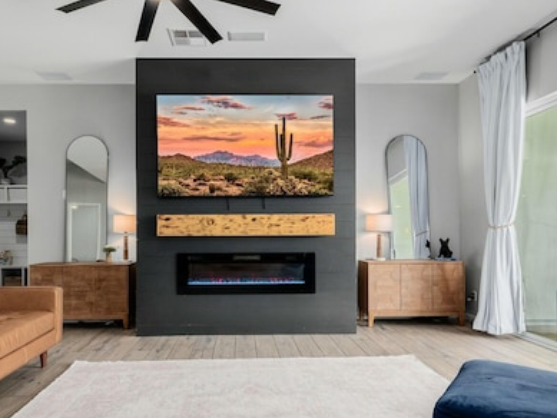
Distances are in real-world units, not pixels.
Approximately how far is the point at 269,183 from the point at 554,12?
2.81 metres

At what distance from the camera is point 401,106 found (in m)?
5.43

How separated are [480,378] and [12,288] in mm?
3263

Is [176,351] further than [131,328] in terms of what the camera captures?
No

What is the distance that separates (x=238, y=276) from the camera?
14.3ft

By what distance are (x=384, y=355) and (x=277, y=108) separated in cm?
262

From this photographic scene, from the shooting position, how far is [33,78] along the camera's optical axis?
15.8 ft

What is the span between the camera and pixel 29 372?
294 centimetres

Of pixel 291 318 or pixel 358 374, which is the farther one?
pixel 291 318

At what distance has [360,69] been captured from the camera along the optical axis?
16.0 feet

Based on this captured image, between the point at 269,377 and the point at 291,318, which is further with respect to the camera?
the point at 291,318

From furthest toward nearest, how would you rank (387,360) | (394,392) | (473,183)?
(473,183), (387,360), (394,392)

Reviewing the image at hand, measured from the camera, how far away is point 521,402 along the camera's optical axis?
1.52m

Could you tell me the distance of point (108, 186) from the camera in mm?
5044

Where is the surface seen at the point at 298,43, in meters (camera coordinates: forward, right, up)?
(4.15, 0.17, 1.59)

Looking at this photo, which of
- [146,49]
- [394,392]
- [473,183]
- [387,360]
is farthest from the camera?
[473,183]

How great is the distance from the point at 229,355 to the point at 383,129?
3417 millimetres

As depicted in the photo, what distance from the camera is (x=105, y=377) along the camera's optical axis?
2.83 meters

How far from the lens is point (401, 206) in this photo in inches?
208

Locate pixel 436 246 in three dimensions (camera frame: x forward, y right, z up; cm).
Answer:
(533, 194, -49)

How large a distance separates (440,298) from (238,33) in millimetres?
3501

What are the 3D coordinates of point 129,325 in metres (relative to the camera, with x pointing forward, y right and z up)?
(4.52, -1.70, -1.33)

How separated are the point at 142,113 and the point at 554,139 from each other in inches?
156
